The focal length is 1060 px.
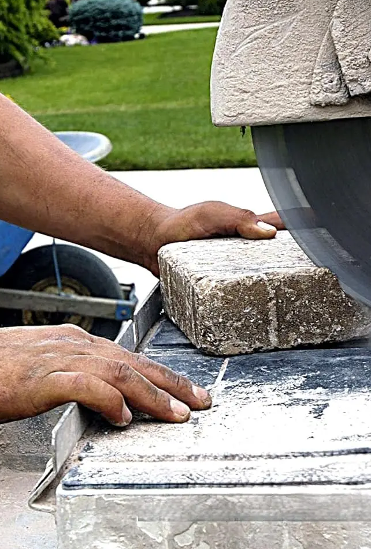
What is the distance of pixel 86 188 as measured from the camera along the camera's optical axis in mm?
1968

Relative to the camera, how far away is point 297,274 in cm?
166

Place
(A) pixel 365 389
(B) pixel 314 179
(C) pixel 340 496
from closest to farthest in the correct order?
(C) pixel 340 496, (A) pixel 365 389, (B) pixel 314 179

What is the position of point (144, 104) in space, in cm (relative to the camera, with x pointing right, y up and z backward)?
(-44, 186, -1171)

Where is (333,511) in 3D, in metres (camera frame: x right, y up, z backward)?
(0.16, -0.26, -1.13)

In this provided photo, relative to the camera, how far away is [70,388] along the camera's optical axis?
4.24 ft

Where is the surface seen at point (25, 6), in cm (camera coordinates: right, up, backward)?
(-221, 373, -1494)

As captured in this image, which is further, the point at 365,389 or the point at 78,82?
the point at 78,82

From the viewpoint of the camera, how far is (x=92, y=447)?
1299 millimetres

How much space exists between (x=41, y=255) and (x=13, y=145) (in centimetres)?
216

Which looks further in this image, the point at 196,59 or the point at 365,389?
the point at 196,59

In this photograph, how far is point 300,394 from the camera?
144 centimetres

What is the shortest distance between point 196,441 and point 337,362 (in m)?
0.36

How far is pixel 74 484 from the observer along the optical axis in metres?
1.18

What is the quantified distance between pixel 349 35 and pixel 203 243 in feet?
1.77

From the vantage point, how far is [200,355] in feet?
5.51

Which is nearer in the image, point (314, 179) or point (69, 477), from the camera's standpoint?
point (69, 477)

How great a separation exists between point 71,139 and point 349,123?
9.48 feet

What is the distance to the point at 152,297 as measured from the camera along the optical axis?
193cm

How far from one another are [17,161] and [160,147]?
692cm

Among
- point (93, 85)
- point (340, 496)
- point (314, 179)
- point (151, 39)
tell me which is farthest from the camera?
point (151, 39)

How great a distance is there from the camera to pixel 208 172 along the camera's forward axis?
780 cm

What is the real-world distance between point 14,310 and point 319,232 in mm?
2556
